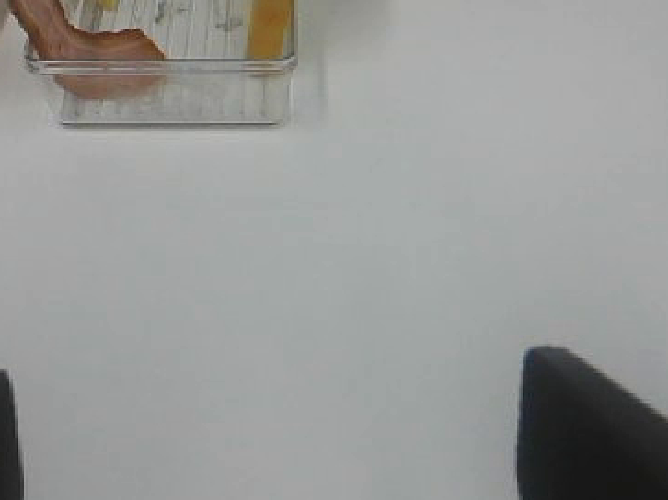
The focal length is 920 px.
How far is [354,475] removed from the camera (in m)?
0.363

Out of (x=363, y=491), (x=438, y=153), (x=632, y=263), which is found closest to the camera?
(x=363, y=491)

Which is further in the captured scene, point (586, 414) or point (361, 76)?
point (361, 76)

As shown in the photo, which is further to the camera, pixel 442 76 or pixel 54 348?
pixel 442 76

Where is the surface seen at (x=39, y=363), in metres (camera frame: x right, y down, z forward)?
(-0.124, 0.048, 0.384)

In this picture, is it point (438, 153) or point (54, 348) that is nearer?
point (54, 348)

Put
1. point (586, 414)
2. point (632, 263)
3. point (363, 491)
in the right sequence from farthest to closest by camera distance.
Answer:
point (632, 263)
point (363, 491)
point (586, 414)

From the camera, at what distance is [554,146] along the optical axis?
46.5 centimetres

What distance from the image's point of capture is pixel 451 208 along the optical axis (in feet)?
1.444

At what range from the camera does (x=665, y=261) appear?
0.428 m

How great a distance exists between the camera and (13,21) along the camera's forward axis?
50.8cm

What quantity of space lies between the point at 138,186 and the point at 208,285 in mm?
69

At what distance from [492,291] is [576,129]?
11.1cm

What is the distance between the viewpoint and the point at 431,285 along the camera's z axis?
0.415 metres

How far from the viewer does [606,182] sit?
453 mm

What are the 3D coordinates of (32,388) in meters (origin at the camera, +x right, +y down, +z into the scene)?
(-0.125, 0.057, 0.378)

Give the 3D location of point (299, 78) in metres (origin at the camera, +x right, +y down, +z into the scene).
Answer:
(-0.019, -0.092, 0.488)

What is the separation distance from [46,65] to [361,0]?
0.190m

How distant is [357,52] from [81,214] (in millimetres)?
177

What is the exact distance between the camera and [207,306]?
404mm

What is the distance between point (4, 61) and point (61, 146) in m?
0.075

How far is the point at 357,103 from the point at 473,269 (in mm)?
114

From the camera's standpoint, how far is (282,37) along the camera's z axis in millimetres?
452
